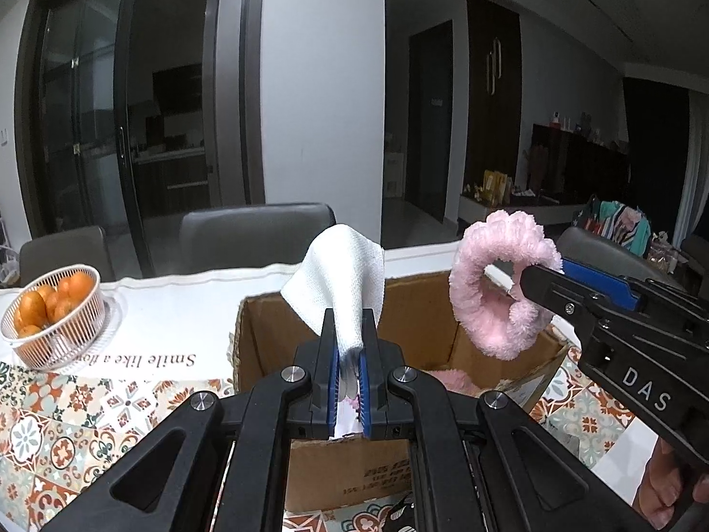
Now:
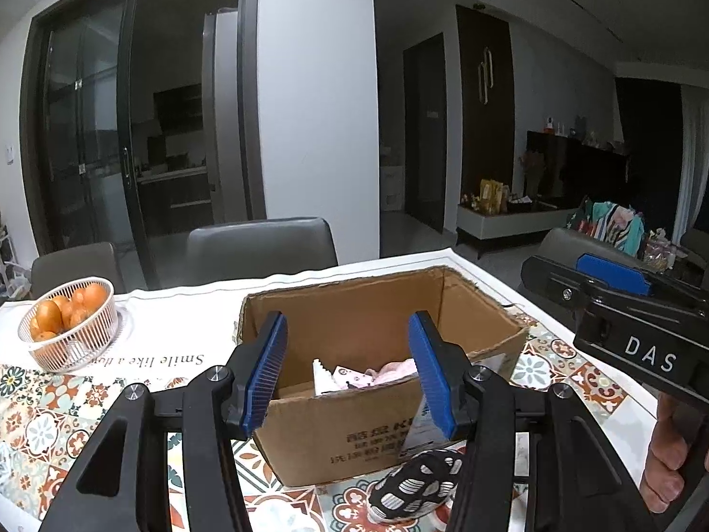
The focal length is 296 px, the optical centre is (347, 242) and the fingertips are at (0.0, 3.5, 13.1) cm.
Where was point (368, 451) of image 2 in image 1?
[385, 481]
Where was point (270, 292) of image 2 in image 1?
[271, 295]
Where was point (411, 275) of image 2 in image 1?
[432, 277]
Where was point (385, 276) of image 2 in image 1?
[405, 278]
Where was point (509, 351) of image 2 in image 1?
[547, 372]
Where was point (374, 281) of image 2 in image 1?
[393, 283]
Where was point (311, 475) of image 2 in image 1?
[317, 501]
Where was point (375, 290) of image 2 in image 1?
[394, 293]
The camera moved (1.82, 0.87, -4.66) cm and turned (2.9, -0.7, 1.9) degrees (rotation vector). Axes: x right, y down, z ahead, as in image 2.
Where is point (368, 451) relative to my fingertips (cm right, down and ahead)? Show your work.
Same point in image 1: (385, 481)
Lens distortion: too large to triangulate
Depth: about 20.4 cm
Right of the camera: about 1.7 cm
Down from the camera: about 17.7 cm
Offset = (right, down, depth) - fingertips = (1.7, 17.7, 20.4) - (0.0, 3.5, 13.1) = (1.7, 14.2, 7.3) cm
Between the fingers? no
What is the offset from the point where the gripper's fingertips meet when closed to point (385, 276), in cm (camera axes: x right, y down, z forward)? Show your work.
Same point in image 1: (405, 278)
Lens distortion: small
Without the rotation = (405, 278) rotated by (-2.9, 0.7, -1.9) degrees = (411, 291)
Parallax in x = 411 - 385 = 26 px
Pixels from centre = 411 - 347 = 64 px
Depth = (focal length * move right - pixels from centre * move ahead) / parallax = (296 * 1.82 - 64 * (-4.66)) / 26 = (538.72 - (-298.24)) / 26 = 836.96 / 26 = 32.2 cm
Right of the camera = (x - centre x) * depth / focal length = (385 - 347) * 32.2 / 296 = 4.1 cm
Down from the camera = (y - centre y) * depth / focal length = (276 - 242) * 32.2 / 296 = 3.7 cm
Offset = (right, down, depth) - fingertips = (4.1, 3.7, 32.2) - (0.0, 3.5, 13.1) = (4.1, 0.2, 19.1) cm
Between the fingers? no
